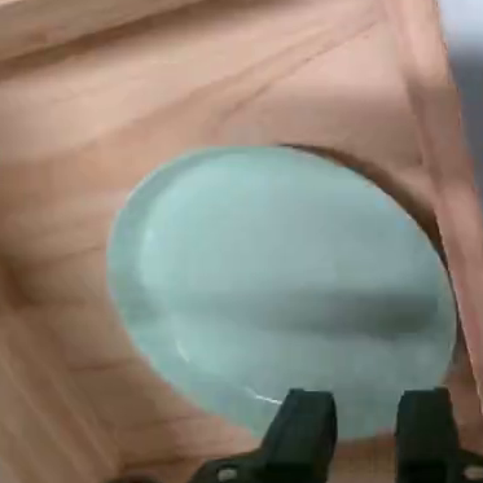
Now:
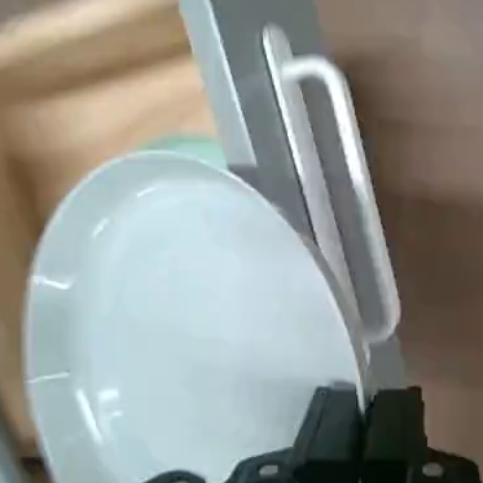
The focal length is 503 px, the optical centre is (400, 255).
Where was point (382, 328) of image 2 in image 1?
out of view
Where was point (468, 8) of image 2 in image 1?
out of view
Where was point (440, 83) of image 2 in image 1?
out of view
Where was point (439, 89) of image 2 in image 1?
out of view
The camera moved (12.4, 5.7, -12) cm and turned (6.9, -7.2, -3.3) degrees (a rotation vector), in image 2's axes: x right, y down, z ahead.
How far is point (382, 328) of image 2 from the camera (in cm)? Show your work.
In image 1: out of view, so can't triangulate
Depth by eye ≈ 30.4 cm
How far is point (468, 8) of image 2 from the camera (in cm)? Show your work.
In image 1: out of view, so can't triangulate
Depth by eye ≈ 47.2 cm
